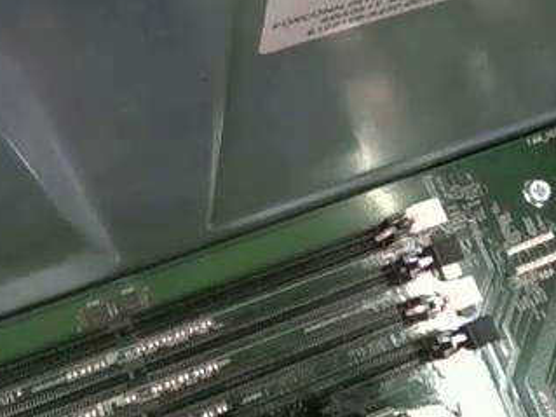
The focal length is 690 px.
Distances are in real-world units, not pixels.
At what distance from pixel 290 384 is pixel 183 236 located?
46 mm

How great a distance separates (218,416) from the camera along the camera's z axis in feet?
0.555

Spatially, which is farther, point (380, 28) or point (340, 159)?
point (340, 159)

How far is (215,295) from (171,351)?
0.017 m

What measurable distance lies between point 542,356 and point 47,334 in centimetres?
12.7

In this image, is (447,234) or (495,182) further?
(495,182)

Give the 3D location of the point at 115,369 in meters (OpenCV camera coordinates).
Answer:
(-0.039, 0.039, 0.169)

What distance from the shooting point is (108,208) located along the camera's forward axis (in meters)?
0.119

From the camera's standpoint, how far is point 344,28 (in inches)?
3.33

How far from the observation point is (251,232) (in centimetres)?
18.1

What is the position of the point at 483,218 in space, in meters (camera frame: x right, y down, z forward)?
(0.057, 0.003, 0.192)

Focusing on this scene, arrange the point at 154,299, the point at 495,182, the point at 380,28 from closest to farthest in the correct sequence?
1. the point at 380,28
2. the point at 154,299
3. the point at 495,182

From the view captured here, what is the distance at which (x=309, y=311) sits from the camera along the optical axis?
6.97 inches

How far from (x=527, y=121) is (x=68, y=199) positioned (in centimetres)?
13.6

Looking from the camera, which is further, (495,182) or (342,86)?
(495,182)

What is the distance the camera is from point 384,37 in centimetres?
9.3

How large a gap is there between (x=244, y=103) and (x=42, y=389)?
104mm

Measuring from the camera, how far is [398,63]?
0.347ft

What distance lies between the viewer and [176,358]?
17.1 centimetres

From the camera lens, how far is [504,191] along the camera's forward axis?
0.194m

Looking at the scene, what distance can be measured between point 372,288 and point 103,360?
0.069m

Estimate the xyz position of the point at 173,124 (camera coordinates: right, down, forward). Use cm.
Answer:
(-1.4, -1.1, 9.3)

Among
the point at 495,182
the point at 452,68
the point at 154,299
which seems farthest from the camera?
the point at 495,182
